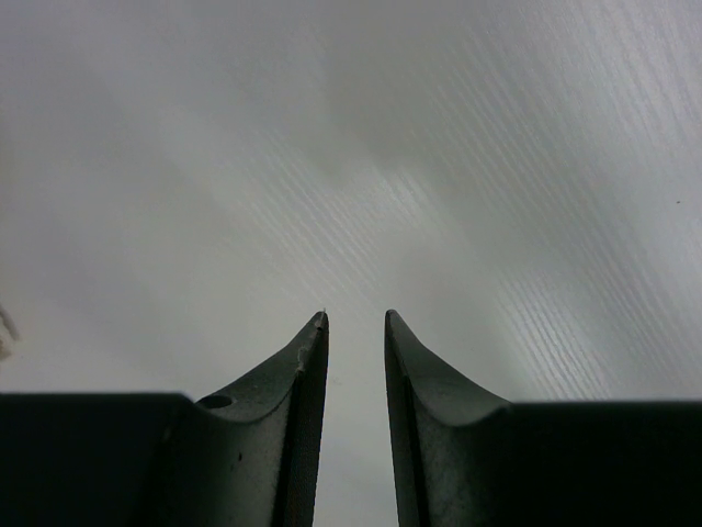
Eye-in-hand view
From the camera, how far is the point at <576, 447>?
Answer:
1.3 in
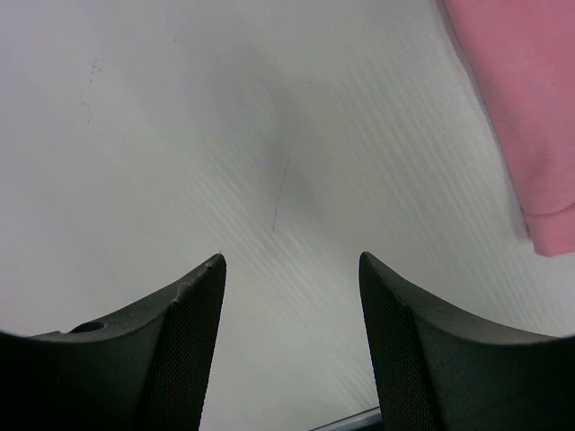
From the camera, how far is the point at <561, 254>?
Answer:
7.3 in
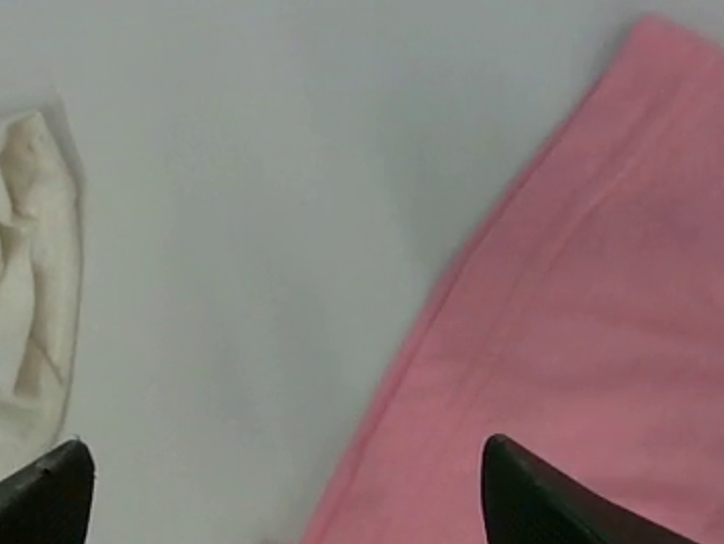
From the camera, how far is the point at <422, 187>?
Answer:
10.4 in
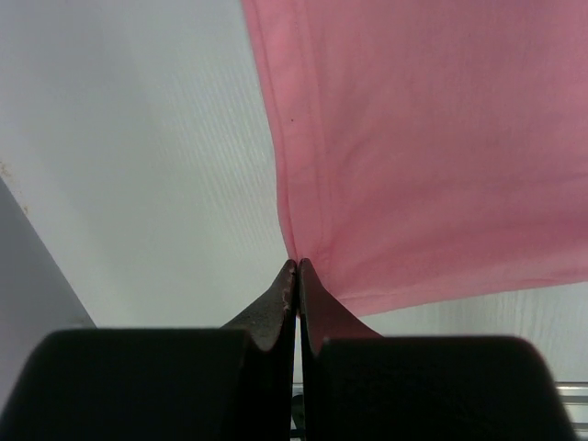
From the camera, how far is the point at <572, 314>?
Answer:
8.6 in
